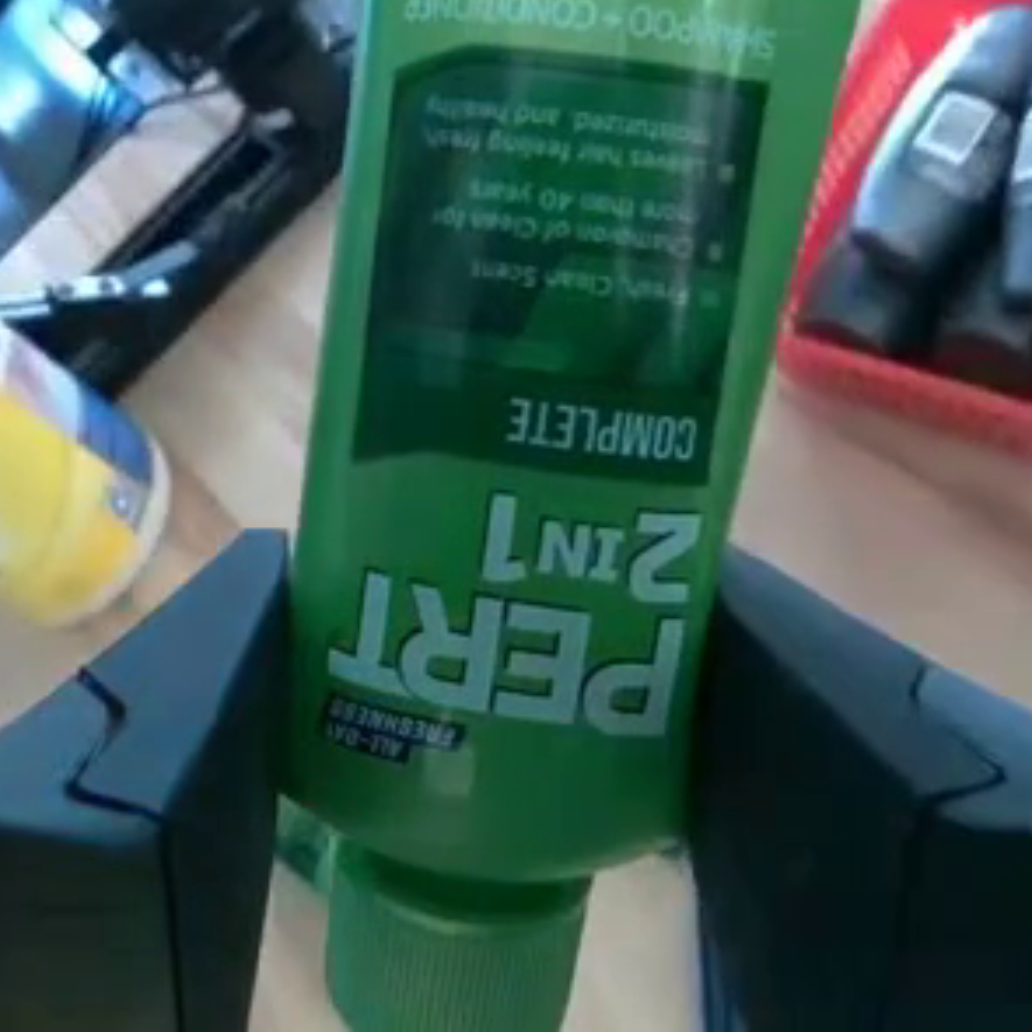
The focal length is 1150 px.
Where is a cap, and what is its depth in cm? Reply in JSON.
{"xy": [442, 946], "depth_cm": 8.7}
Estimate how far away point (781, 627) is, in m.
0.081
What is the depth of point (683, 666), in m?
0.086
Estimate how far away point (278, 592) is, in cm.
9.0
